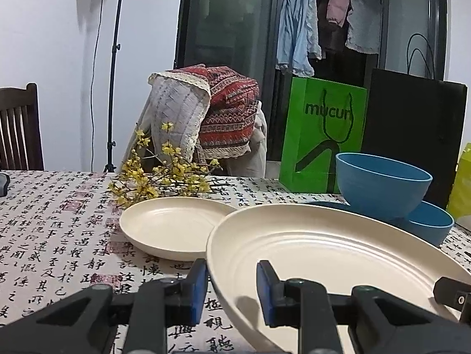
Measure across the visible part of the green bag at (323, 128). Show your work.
Real size ≈ 27.5 cm
Opposite edges: (316, 192), (330, 81)
Apparent size = √((330 - 316)² + (192 - 81)²) = 112 px
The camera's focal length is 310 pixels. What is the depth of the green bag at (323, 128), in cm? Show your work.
Depth = focal length × real size / apparent size = 310 × 27.5 / 112 = 76.1 cm
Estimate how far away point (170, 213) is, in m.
0.534
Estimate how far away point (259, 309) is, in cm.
15.2
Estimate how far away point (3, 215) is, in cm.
45.6
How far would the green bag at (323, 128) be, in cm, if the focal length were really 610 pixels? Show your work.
Depth = focal length × real size / apparent size = 610 × 27.5 / 112 = 149.8 cm
